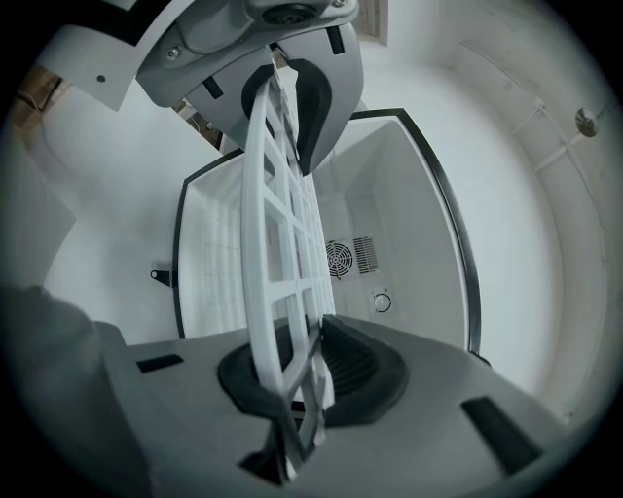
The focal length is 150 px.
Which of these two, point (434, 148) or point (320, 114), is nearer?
point (320, 114)

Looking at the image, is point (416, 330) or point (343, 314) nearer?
point (416, 330)

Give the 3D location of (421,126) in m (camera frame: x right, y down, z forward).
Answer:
(0.753, -0.833, 0.726)

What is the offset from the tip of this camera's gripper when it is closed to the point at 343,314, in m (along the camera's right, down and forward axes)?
(0.076, 0.117, 0.230)

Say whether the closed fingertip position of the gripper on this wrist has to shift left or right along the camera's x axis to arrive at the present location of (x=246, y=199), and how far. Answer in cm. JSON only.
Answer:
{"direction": "left", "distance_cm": 2.0}

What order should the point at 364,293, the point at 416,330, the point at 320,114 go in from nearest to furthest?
1. the point at 320,114
2. the point at 416,330
3. the point at 364,293

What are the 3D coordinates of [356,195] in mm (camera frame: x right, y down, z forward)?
(114, -134, 381)

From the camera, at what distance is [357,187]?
362mm

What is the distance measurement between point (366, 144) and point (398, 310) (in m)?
0.361

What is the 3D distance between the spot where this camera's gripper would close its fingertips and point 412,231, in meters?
0.218

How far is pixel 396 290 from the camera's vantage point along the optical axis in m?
0.317

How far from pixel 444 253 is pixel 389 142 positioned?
0.642ft

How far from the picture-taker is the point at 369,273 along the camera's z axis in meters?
0.342

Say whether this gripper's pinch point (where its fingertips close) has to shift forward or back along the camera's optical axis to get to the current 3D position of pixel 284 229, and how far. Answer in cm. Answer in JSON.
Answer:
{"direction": "back", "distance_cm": 2.8}

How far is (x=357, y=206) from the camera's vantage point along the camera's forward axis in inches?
14.82

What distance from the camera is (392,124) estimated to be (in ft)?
0.588

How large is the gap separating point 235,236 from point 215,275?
0.114 metres

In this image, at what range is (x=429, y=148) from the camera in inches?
6.08

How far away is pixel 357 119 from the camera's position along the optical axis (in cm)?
18.3

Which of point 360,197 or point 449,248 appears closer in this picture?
point 449,248

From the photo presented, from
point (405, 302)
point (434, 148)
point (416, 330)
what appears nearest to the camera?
point (416, 330)

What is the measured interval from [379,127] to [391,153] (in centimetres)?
4.8

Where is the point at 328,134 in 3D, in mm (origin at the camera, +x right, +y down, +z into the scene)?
(8, -67, 77)

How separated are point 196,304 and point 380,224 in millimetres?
447

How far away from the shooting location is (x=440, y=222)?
0.148 meters

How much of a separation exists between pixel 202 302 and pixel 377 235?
0.420 meters

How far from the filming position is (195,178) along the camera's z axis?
0.246 m
